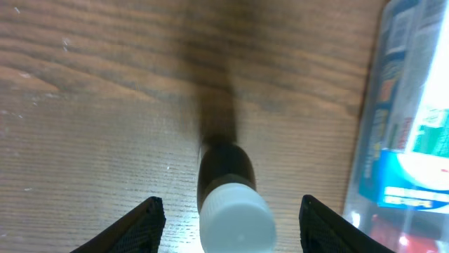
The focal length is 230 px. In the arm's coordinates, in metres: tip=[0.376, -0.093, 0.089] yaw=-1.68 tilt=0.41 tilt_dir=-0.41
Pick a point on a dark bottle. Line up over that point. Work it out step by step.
Dark bottle: at (237, 228)
Where the gripper would land: (224, 207)
Offset right in the image ≈ 0.003 m
Offset up in the image ≈ -0.002 m
Image right, in the arm's axes = (cos(yaw), sin(yaw)) = (cos(-1.68), sin(-1.68)) = (-0.109, -0.994)
Image up, in the arm's axes = (-sin(yaw), cos(yaw)) = (0.994, -0.109)
Move = offset right * image right + offset up * image up = 0.003 * (-0.109, -0.994) + (-0.002) * (0.994, -0.109) = (-0.002, -0.003) m
Target = tip + move = (0.376, -0.093) + (-0.002, -0.003) = (0.374, -0.096) m
Length of the move = sqrt((-0.002)^2 + (-0.003)^2) = 0.004 m
Lined up before moving (within 0.02 m)? 0.004 < 0.02, so yes
